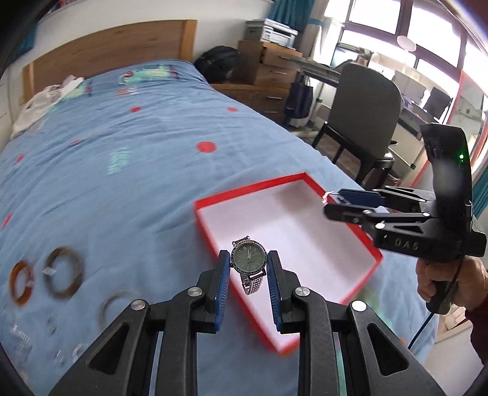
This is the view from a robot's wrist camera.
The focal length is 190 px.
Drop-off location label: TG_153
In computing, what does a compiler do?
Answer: A compiler translates source code into a lower-level form, such as machine code, that a computer can run.
What's the grasp width for the silver watch at x=249, y=261? Answer in a sentence.
Answer: The silver watch at x=249, y=261 measures 0.02 m across.
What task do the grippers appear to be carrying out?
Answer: A gripper seems to be holding a watch over a shallow red-and-white tray on a bed.
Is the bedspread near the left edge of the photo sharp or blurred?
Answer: Blurred
Report the depth value at the silver watch at x=249, y=261. Answer in a sentence.
Answer: The silver watch at x=249, y=261 lies at roughly 0.11 m from the camera.
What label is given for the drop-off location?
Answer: The drop-off location is labelled TG_153.
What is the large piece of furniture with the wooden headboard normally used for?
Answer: Sleeping
